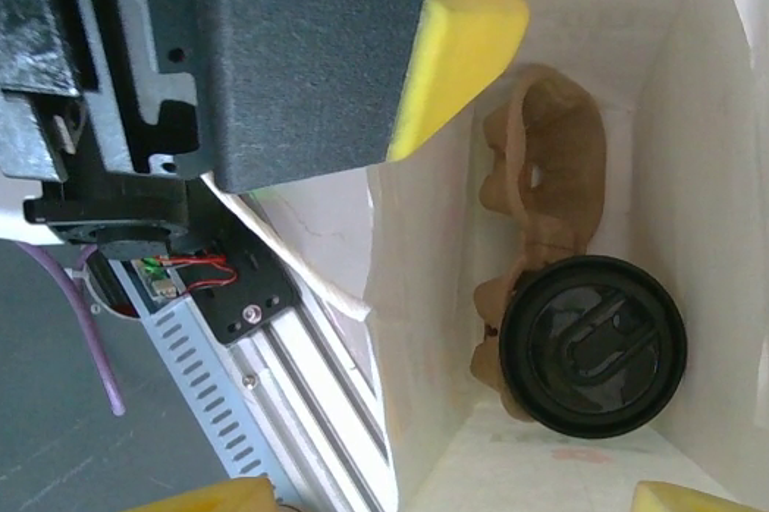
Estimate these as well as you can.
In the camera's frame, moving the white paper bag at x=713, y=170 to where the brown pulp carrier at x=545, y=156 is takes 1 in left, 2 in up and 7 in forward.
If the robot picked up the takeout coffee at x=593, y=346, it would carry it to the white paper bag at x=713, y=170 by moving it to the right in the frame.
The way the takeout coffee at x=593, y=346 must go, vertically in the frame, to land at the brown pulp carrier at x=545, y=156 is up.
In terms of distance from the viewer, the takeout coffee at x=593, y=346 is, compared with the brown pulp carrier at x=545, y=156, closer.
